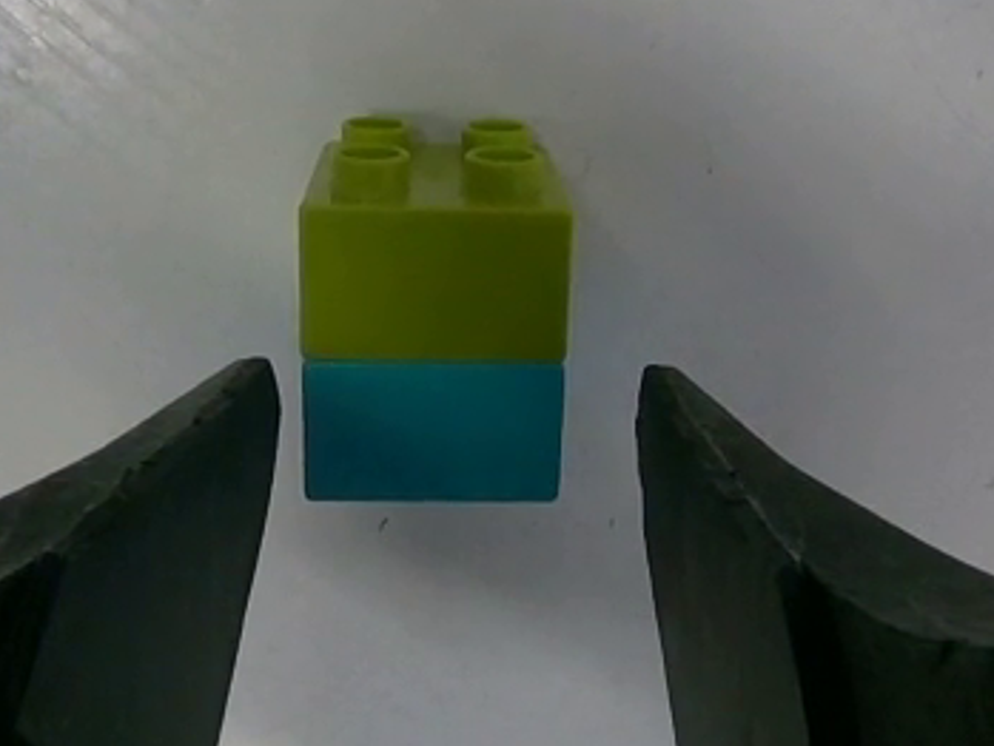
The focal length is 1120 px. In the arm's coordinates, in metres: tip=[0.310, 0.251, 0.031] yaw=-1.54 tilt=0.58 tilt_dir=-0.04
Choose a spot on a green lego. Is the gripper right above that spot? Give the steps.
Green lego: at (434, 243)
Going straight down, the gripper lands at: (451, 388)
Gap right in the image ~ -0.001 m
Gap up in the image ~ 0.024 m
Image right, in the arm's axes = (cos(yaw), sin(yaw)) = (cos(-1.54), sin(-1.54)) = (0.031, -1.000)
Image up, in the arm's axes = (-sin(yaw), cos(yaw)) = (1.000, 0.031)
Move = gap right * image right + gap up * image up = -0.001 * (0.031, -1.000) + 0.024 * (1.000, 0.031) = (0.024, 0.002) m
Goal = tip + move = (0.310, 0.251) + (0.024, 0.002) = (0.334, 0.253) m
Length of the move = sqrt(0.024**2 + 0.002**2) = 0.024 m
Lined up (within 0.02 m)? 0.024 >= 0.02, so no
